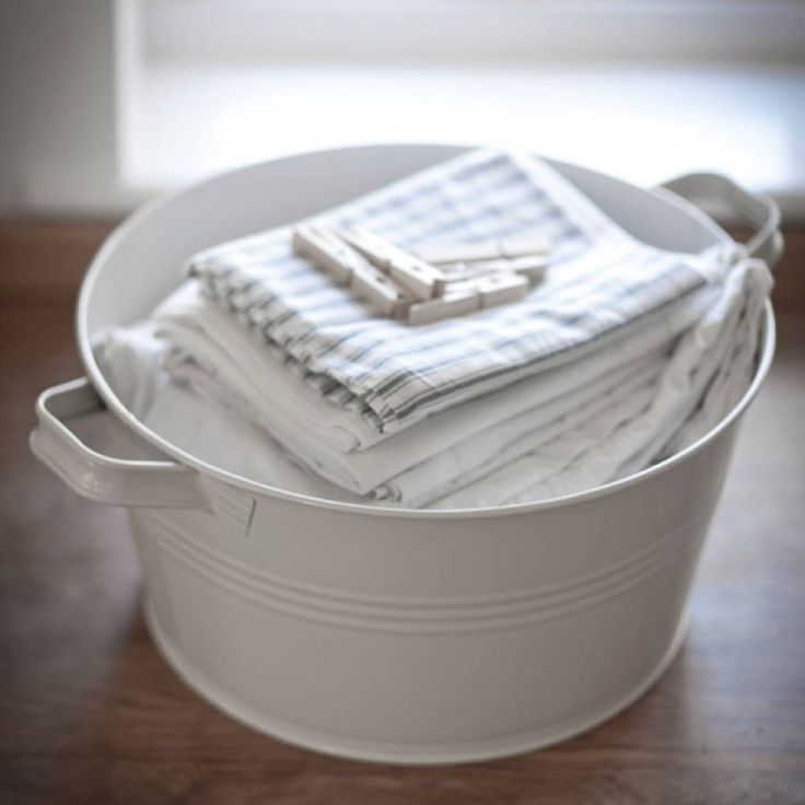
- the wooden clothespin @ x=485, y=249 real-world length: 7.7 cm
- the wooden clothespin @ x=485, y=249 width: 1.1 cm
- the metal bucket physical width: 36.3 cm
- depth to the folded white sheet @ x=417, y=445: 113.1 cm
